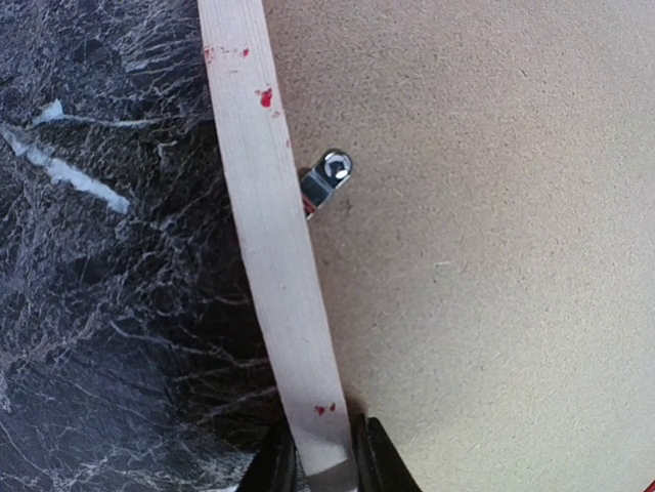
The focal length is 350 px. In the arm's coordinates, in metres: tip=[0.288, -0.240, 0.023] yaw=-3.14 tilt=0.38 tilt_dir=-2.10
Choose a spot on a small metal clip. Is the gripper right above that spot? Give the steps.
Small metal clip: pixel (333, 169)
Spot straight below the gripper: (326, 433)
Gap right in the image ≈ 0.003 m
Gap up in the image ≈ 0.074 m
Image right, in the arm's axes = (cos(yaw), sin(yaw)) = (cos(-3.14), sin(-3.14)) = (-1.000, -0.002)
Image up, in the arm's axes = (-sin(yaw), cos(yaw)) = (0.002, -1.000)
Move = gap right × image right + gap up × image up = 0.003 × (-1.000, -0.002) + 0.074 × (0.002, -1.000) = (-0.003, -0.074) m
New position = tip + move = (0.288, -0.240) + (-0.003, -0.074) = (0.285, -0.314) m
Distance to move = √((-0.003)² + (-0.074)²) = 0.074 m
Lined up (within 0.02 m)? 0.074 ≥ 0.02, so no
